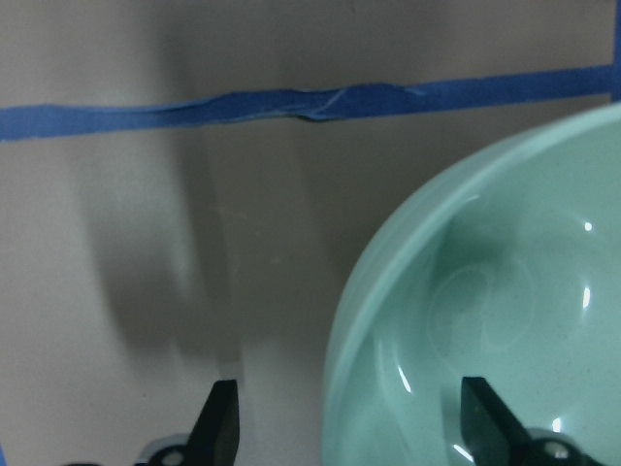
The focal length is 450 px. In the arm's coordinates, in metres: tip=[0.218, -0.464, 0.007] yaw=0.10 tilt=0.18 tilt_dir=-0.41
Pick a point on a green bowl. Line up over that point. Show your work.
Green bowl: pixel (488, 279)
Going straight down, the gripper lands at: (348, 396)
Error right in the picture ≈ 0.053 m
Error up in the picture ≈ 0.039 m
Picture right, in the arm's axes = (cos(yaw), sin(yaw)) = (cos(0.10), sin(0.10)) = (0.995, 0.100)
Picture up, in the arm's axes = (-sin(yaw), cos(yaw)) = (-0.100, 0.995)
Move = error right × picture right + error up × picture up = 0.053 × (0.995, 0.100) + 0.039 × (-0.100, 0.995) = (0.049, 0.044) m
Goal = tip + move = (0.218, -0.464) + (0.049, 0.044) = (0.267, -0.420) m
Distance to move = √(0.049² + 0.044²) = 0.066 m
Lined up before the move (within 0.02 m)? 0.066 ≥ 0.02, so no
